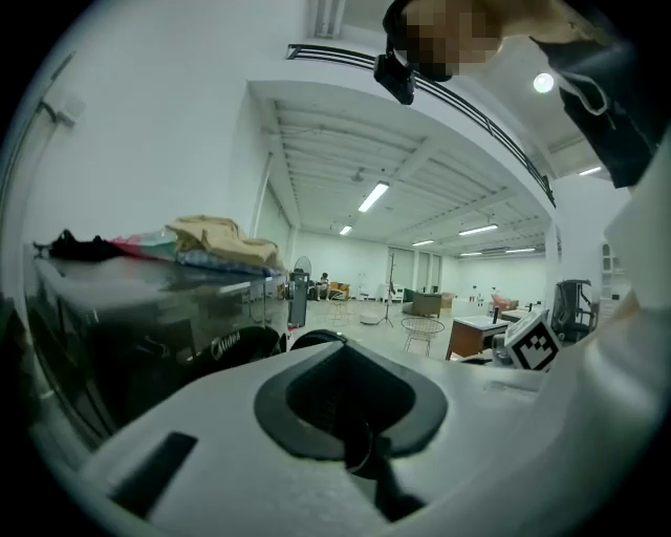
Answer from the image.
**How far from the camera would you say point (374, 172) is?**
~2.5 meters.

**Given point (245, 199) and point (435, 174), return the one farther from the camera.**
Point (435, 174).

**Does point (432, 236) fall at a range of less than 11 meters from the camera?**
Yes.

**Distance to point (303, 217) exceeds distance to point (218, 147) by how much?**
~4.3 meters.

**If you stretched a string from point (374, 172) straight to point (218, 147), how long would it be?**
~2.3 meters.

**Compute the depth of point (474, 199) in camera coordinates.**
~2.6 meters.

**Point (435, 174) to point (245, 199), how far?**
~2.8 meters.

